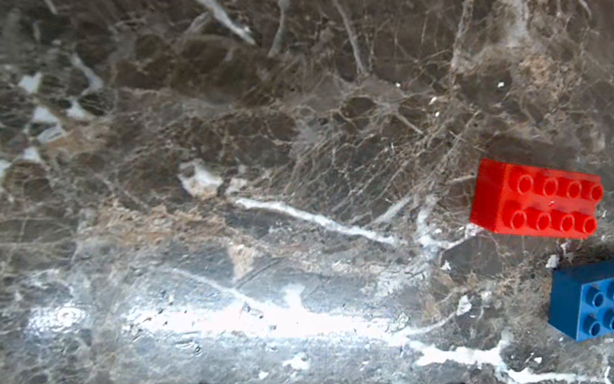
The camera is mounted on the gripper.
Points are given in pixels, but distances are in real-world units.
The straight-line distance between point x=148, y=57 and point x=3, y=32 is 0.044 meters.
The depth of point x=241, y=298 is 0.185 meters.
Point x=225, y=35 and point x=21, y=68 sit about 0.068 meters from each other.
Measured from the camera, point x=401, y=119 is 0.190 meters away.
